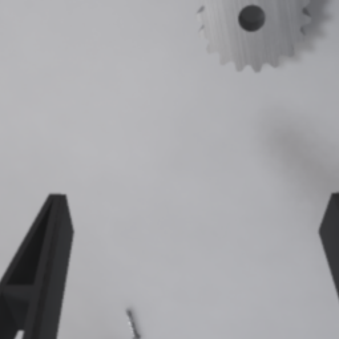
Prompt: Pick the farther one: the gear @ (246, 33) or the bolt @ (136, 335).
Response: the bolt

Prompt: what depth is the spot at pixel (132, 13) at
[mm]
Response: 229 mm

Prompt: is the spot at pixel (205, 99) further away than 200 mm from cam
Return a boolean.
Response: true

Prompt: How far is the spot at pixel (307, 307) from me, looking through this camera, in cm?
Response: 29.5 cm

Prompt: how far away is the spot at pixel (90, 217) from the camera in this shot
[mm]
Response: 294 mm

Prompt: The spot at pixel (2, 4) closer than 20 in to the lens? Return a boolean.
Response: true

